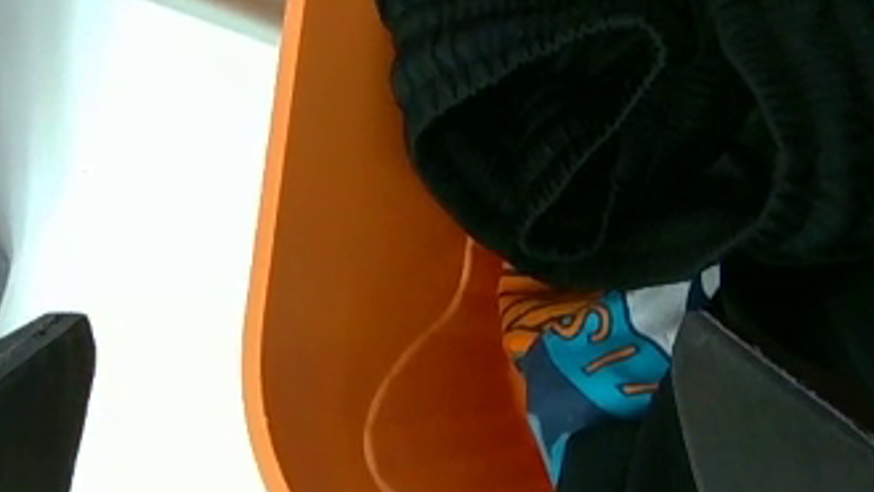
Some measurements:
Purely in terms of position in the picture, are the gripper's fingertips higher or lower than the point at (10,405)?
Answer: The gripper's fingertips are higher in the picture.
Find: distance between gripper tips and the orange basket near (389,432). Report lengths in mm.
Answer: 200 millimetres, roughly.
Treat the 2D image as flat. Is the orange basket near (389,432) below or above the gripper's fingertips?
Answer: In the 2D image, the orange basket near (389,432) is below the gripper's fingertips.
